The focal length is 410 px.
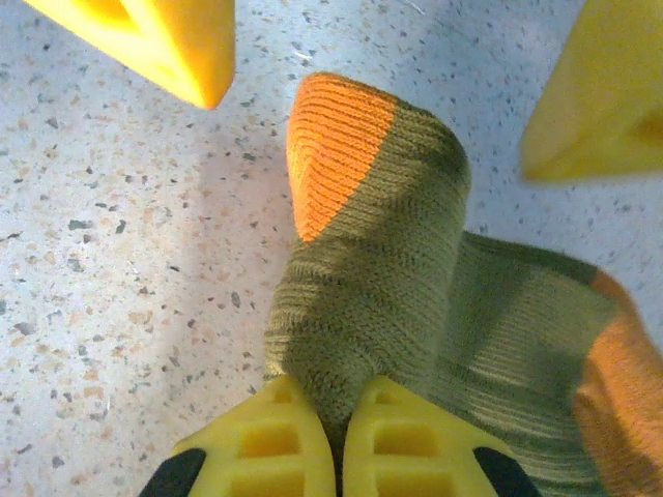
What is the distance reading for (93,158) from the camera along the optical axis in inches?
4.61

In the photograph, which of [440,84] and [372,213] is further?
[440,84]

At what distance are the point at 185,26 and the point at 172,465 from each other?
7.2 centimetres

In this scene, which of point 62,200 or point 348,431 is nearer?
point 348,431

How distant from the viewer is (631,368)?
14.4 centimetres

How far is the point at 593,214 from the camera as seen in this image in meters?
0.185

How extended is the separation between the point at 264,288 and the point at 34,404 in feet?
0.208

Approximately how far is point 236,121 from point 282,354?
0.085m

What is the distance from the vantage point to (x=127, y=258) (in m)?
0.113

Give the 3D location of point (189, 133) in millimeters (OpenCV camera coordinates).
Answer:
(-46, -38, 129)

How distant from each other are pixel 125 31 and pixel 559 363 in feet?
0.511

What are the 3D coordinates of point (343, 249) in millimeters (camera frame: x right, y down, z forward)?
(2, -1, 97)

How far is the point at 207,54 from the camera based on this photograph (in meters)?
0.080

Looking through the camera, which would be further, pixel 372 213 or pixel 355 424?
pixel 372 213

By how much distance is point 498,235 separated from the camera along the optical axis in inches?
6.38

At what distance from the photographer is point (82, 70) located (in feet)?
0.403

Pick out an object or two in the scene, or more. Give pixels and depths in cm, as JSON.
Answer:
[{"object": "olive sock", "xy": [383, 259], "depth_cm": 9.6}]

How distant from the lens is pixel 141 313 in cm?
11.0
